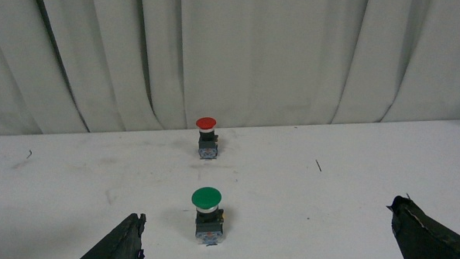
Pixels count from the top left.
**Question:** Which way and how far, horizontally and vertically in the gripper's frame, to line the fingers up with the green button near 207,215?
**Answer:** 3.8cm left / 20.6cm down

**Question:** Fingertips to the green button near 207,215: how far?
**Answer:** 30.5cm

